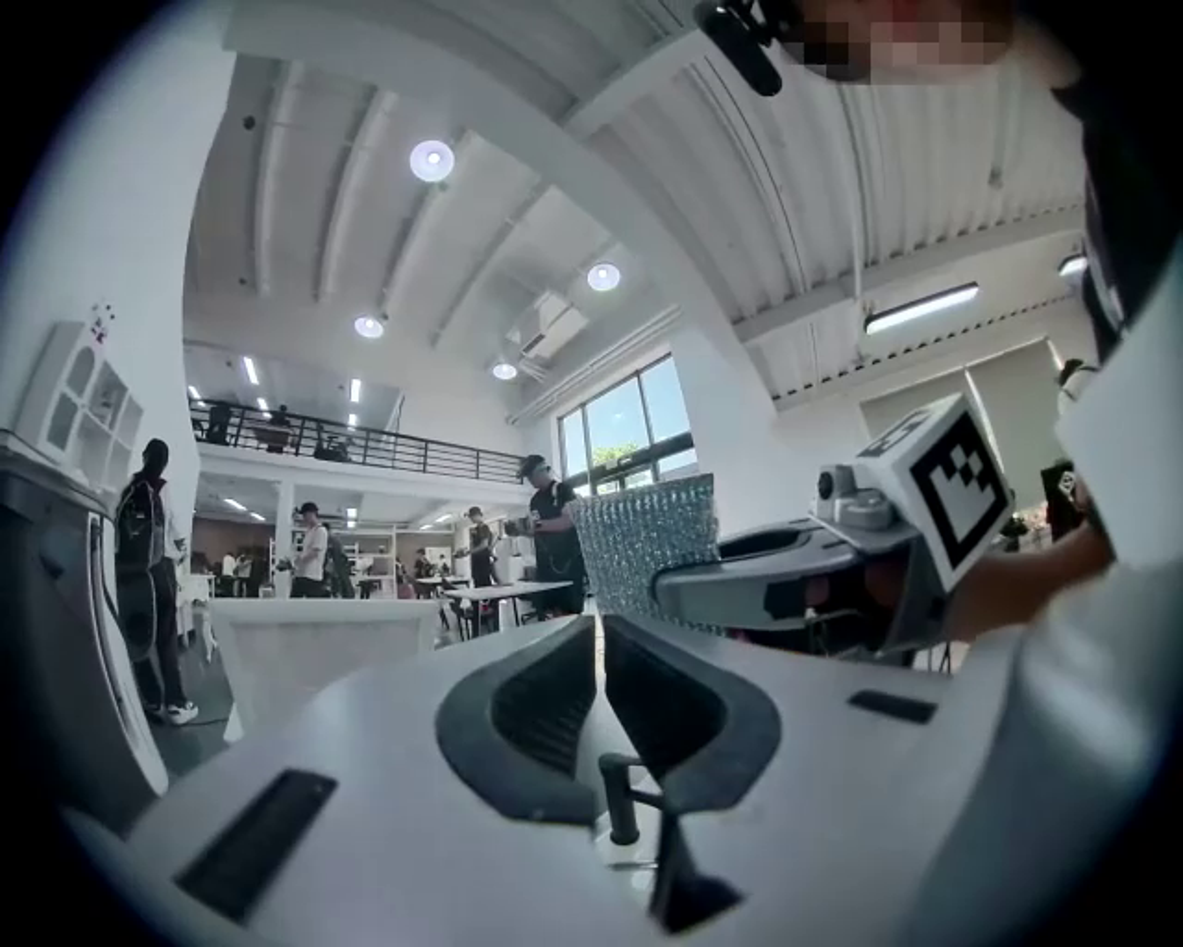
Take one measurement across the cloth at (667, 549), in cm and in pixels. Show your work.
Real size ≈ 7.7 cm
Edges: (586, 566), (717, 539)
Size in pixels = √((717 - 586)² + (566 - 539)²) = 134 px
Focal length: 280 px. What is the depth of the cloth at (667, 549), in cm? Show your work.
Distance from the camera = focal length × real size / size in pixels = 280 × 7.7 / 134 = 16.1 cm
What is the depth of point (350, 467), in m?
4.031
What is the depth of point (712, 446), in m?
4.019
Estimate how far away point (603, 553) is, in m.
0.160
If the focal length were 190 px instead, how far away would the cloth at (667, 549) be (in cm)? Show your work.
Distance from the camera = focal length × real size / size in pixels = 190 × 7.7 / 134 = 10.9 cm
